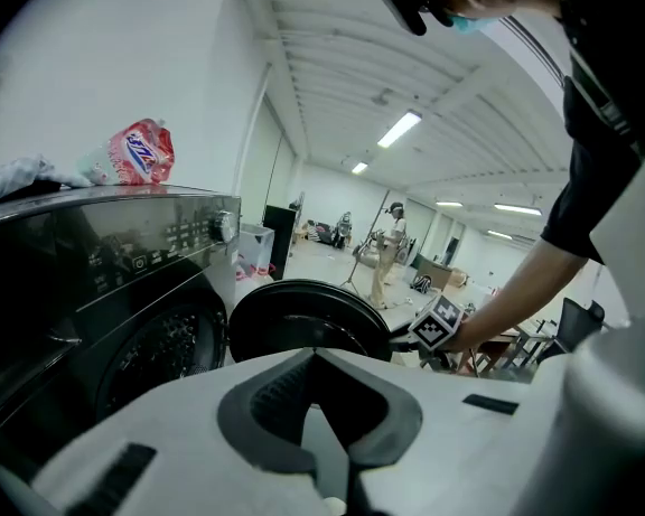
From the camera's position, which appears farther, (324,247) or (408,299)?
(324,247)

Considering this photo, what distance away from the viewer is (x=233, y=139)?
134.3cm

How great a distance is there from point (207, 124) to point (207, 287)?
4.555 feet

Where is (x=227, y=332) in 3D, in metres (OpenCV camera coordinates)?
(-0.277, 0.220, 0.425)

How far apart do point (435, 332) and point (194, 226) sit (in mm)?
463

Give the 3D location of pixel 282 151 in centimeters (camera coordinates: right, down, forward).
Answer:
(-86.8, -242.9, 343.9)

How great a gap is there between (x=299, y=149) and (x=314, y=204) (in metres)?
1.775

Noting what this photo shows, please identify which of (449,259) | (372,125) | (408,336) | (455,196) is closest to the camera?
(408,336)

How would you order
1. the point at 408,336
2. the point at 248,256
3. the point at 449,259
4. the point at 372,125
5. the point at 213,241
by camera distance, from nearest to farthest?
the point at 213,241 → the point at 408,336 → the point at 248,256 → the point at 372,125 → the point at 449,259

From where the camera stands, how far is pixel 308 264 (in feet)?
11.287

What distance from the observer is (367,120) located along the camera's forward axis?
8.111ft

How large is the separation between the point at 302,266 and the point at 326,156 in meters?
3.753

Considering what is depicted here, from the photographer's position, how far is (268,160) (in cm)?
284.0

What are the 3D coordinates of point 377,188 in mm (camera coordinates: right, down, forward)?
(1860, -2327, 5359)

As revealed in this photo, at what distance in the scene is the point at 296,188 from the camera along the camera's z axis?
5082mm

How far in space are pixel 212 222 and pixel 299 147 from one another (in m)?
5.046

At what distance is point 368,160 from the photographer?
431.0 cm

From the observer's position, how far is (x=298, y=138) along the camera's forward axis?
12.187 ft

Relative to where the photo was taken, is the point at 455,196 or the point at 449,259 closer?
the point at 455,196

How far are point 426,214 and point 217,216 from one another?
6501 millimetres

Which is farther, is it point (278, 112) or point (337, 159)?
point (337, 159)

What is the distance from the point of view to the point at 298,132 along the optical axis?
11.262ft

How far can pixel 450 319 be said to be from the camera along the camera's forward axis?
0.860 feet
